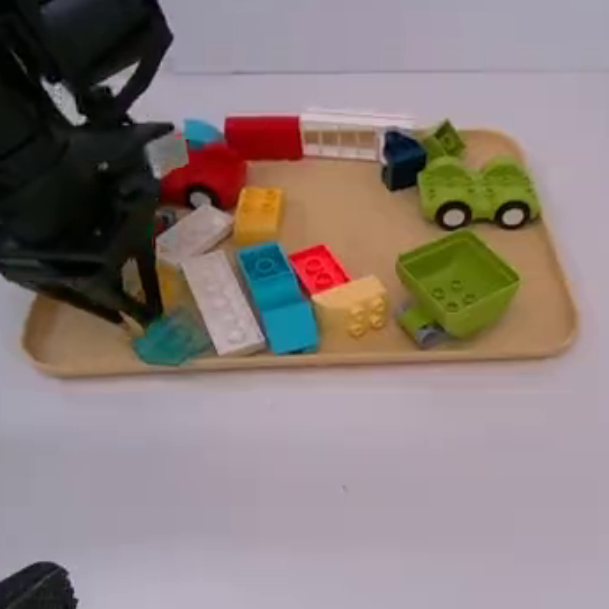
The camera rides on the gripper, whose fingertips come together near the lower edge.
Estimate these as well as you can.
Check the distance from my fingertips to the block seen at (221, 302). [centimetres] 40.8
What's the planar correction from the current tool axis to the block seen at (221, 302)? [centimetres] 12.7 to the left; 10.9 down
